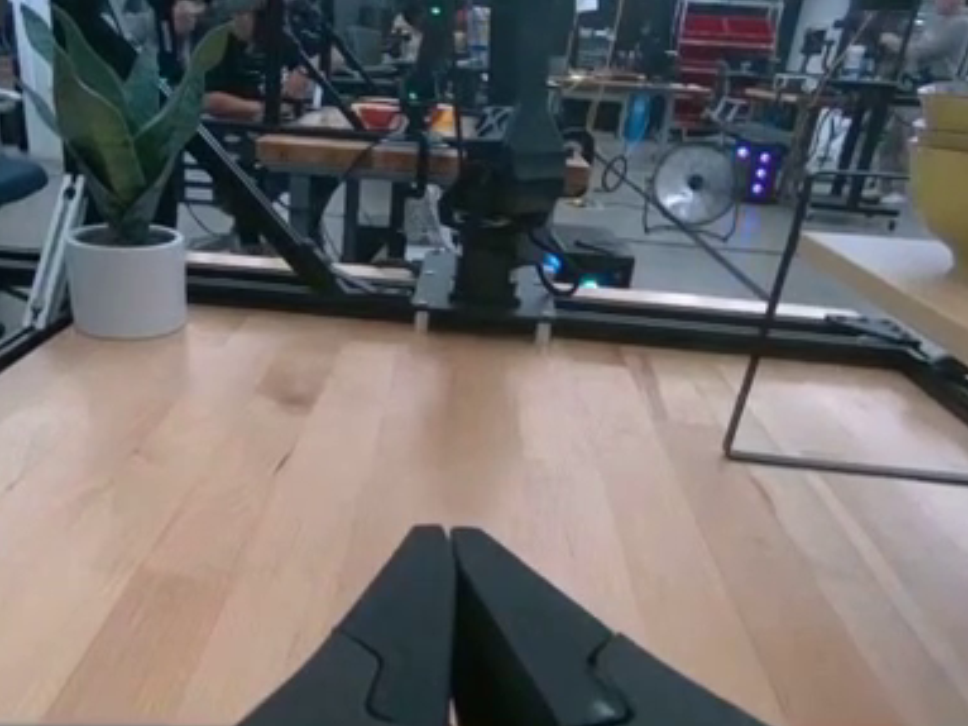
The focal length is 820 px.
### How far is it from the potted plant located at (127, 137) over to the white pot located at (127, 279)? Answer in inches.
4.2 in

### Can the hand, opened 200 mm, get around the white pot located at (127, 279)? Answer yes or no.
yes

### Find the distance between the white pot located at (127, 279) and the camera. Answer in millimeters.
657 mm

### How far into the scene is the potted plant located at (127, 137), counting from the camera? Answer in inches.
24.2 in

